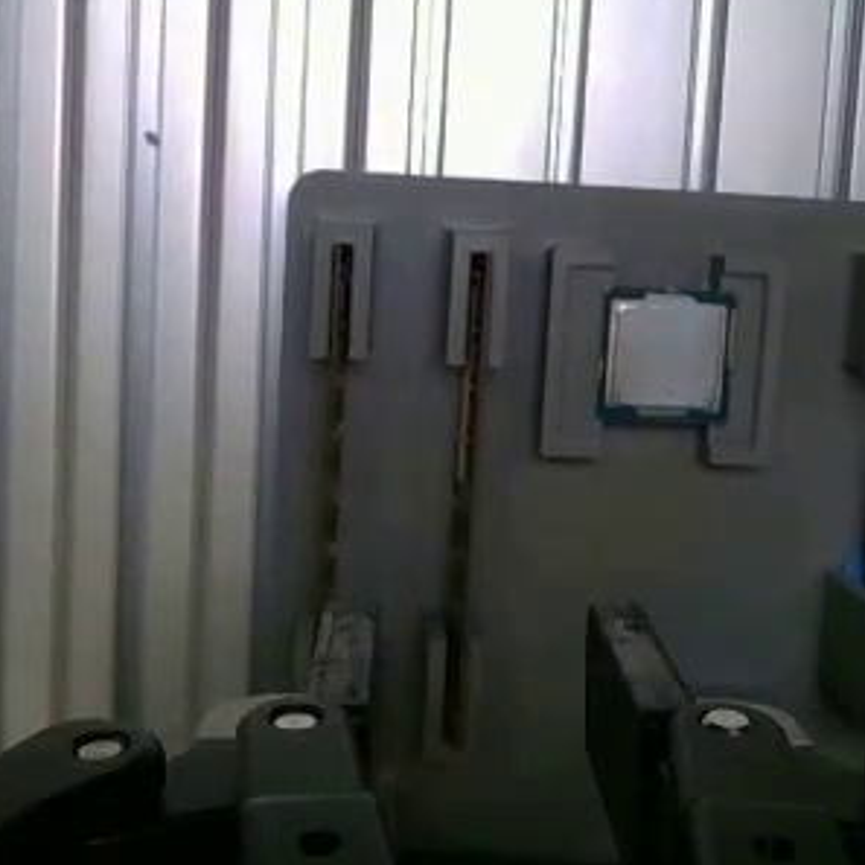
If I want to set a napkin beside the processor chip near (659, 356) on the side facing the ram, which side of the processor chip near (659, 356) is that in the image, left or right?
=> left
Which word wrongly describes where the ram is relative to the processor chip near (659, 356), left or right?
=> right
